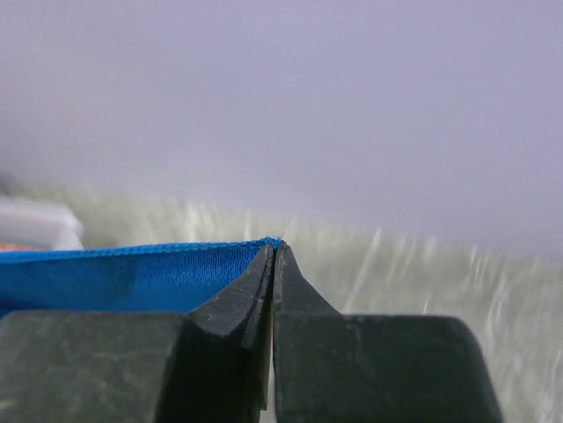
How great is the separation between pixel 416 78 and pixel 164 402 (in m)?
0.378

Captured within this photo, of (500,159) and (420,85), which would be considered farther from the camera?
(500,159)

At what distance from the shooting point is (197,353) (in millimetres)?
39

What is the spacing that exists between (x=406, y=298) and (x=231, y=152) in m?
0.372

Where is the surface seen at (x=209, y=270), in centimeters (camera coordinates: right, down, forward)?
(-3.7, 2.9, 16.5)

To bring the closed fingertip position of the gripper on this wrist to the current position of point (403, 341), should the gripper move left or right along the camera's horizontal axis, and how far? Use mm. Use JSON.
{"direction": "right", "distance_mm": 16}

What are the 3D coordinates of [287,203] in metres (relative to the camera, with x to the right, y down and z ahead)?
(-0.002, -0.012, 0.605)

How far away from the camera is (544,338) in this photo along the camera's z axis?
52.7 centimetres

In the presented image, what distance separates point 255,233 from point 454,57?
449 millimetres

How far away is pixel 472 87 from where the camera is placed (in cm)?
34.1

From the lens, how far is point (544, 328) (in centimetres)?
53.5

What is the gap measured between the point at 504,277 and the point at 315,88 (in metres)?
0.464

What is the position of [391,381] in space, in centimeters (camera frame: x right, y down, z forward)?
(0.9, 1.5, 3.0)

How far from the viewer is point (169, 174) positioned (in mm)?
616

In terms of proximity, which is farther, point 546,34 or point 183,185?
point 183,185

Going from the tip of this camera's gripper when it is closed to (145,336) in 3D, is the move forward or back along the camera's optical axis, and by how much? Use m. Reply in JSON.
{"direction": "back", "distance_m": 0.117}

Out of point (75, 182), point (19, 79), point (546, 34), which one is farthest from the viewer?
point (75, 182)

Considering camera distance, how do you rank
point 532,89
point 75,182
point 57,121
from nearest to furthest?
point 532,89 → point 57,121 → point 75,182

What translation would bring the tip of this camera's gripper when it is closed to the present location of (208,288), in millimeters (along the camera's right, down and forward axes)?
(-33, 20, 19)

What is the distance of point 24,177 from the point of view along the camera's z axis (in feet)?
2.489

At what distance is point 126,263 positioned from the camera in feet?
0.593

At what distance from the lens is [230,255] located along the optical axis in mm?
159

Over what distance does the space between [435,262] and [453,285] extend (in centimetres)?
4.9

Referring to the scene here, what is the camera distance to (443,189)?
0.482 metres

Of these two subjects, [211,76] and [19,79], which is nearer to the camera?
[211,76]

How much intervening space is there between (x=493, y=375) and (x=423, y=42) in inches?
18.79

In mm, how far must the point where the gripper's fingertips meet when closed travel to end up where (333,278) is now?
474
